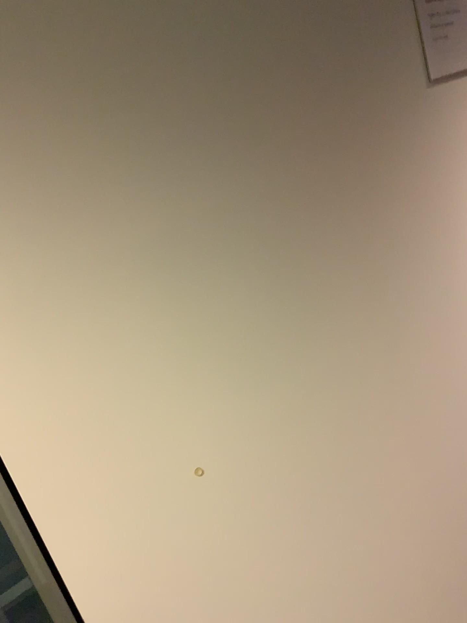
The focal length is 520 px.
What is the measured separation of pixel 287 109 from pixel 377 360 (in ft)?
1.63

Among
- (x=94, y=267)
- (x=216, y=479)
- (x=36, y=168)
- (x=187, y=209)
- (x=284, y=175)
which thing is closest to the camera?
(x=36, y=168)

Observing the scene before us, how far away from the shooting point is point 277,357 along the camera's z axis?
862mm

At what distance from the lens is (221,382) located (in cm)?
80

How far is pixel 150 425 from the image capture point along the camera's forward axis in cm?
73

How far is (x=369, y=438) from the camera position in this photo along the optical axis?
1006mm

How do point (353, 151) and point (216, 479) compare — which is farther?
point (353, 151)

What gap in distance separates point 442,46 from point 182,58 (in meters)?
0.64

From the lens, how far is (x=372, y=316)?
1.00 meters

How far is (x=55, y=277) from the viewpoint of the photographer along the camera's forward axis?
2.13 ft

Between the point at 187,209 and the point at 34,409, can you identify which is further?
the point at 187,209

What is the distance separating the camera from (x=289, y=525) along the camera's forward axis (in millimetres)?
894

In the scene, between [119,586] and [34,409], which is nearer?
[34,409]

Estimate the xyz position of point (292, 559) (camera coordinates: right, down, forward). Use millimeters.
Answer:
(104, 444, 902)

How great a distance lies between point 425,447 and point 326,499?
0.31m

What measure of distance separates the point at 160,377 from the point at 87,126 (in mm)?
350

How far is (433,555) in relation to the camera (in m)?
1.16

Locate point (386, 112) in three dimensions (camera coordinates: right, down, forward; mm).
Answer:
(297, -370, 994)

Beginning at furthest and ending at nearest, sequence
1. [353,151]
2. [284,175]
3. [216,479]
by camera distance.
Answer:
[353,151], [284,175], [216,479]

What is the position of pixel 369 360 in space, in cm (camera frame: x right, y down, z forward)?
(26, 11, 100)

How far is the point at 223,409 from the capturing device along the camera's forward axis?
81 centimetres

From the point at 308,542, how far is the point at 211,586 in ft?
0.67

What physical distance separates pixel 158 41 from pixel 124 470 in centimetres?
59
